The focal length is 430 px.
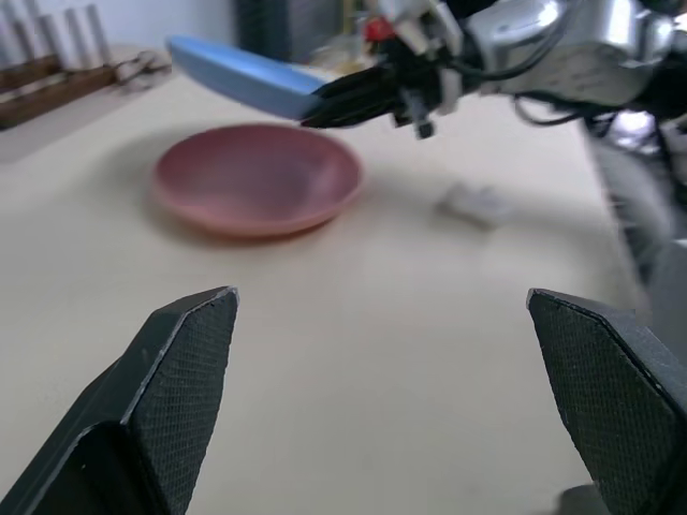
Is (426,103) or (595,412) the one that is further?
(426,103)

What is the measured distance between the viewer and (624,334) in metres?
0.070

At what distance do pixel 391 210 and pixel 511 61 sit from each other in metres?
0.150

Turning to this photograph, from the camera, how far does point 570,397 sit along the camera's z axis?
0.084 metres

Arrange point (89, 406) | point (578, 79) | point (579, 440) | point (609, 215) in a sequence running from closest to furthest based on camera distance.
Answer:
point (89, 406)
point (579, 440)
point (578, 79)
point (609, 215)

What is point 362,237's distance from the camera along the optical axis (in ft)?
1.150

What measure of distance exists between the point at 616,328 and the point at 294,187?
0.348 meters

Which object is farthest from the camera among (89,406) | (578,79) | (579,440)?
(578,79)

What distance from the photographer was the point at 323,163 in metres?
0.424

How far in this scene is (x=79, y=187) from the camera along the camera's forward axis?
394mm

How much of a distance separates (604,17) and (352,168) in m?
0.222

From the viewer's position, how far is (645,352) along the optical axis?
0.066 m

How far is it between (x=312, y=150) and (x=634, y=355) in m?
0.403

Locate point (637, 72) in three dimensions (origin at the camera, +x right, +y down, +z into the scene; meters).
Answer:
(0.216, -0.139, 0.302)

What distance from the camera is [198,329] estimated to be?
0.260 ft

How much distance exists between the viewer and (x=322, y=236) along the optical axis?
1.147ft

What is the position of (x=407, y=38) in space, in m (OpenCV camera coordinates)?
(0.046, -0.158, 0.294)

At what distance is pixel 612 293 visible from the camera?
1.045 feet

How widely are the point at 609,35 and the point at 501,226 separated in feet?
0.519

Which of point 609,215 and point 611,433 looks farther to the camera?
point 609,215

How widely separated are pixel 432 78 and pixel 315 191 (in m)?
0.140

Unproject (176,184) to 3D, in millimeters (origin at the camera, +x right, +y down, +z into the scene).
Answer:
(-148, -70, 377)

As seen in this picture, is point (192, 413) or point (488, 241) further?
point (488, 241)
